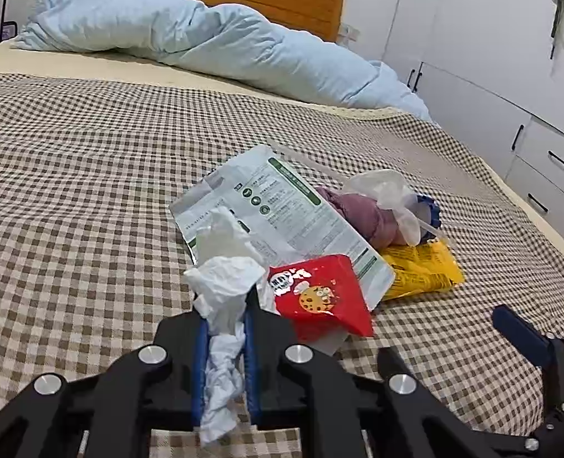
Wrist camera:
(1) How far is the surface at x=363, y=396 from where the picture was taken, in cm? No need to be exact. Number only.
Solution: 7
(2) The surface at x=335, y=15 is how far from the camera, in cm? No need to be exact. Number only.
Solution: 181
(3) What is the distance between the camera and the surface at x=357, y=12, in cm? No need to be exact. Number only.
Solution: 190
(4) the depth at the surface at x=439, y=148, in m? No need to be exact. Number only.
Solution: 0.89
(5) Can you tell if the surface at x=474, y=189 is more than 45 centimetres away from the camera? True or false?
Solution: true
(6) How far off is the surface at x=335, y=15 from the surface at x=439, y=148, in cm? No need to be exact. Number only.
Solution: 142
